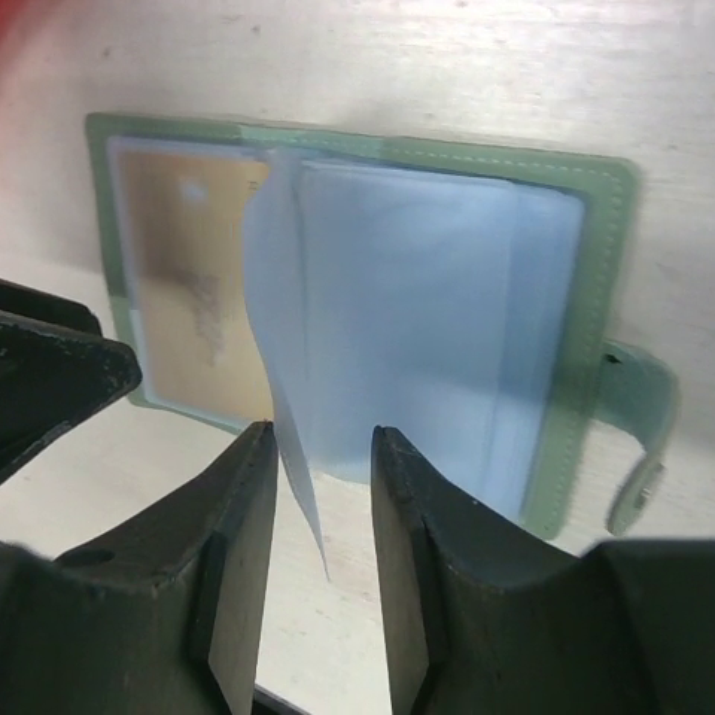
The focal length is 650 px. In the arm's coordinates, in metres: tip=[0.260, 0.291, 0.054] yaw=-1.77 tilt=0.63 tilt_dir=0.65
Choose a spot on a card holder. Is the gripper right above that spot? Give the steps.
Card holder: at (359, 279)
Going straight down, the gripper lands at: (391, 366)
Error right in the image ≈ -0.011 m
Error up in the image ≈ 0.024 m
Image right, in the arm's axes = (cos(yaw), sin(yaw)) = (cos(-1.77), sin(-1.77)) = (-0.198, -0.980)
Image up, in the arm's axes = (-sin(yaw), cos(yaw)) = (0.980, -0.198)
Move = error right * image right + error up * image up = -0.011 * (-0.198, -0.980) + 0.024 * (0.980, -0.198) = (0.026, 0.006) m
Goal = tip + move = (0.260, 0.291) + (0.026, 0.006) = (0.286, 0.297) m
Length of the move = sqrt(0.026^2 + 0.006^2) = 0.027 m
Lined up (within 0.02 m)? 0.027 >= 0.02, so no
